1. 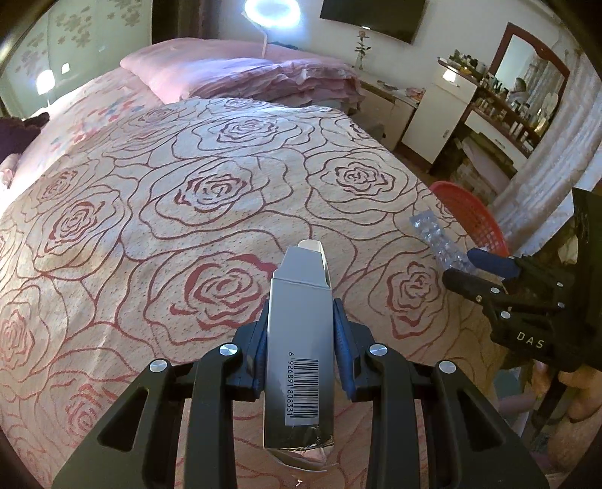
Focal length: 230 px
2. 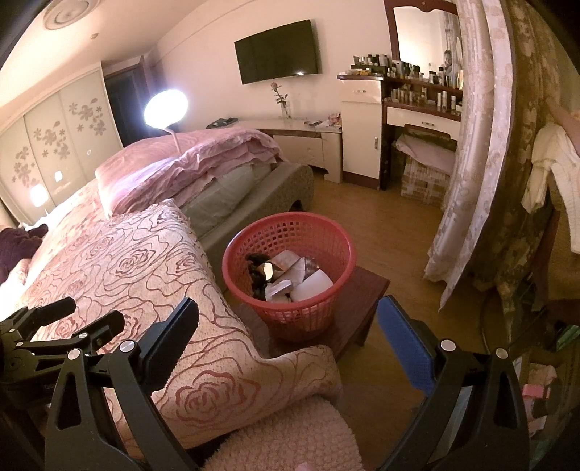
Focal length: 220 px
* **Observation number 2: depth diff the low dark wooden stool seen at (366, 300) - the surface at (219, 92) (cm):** -179.5
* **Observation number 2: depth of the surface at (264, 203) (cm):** 103.8
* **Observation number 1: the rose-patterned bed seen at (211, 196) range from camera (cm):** 18.6
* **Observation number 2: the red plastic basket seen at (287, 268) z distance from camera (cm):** 38.5
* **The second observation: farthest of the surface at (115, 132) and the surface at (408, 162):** surface at (115, 132)
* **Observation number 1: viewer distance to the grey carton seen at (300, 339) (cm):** 8.9
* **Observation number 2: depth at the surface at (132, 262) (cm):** 29.5
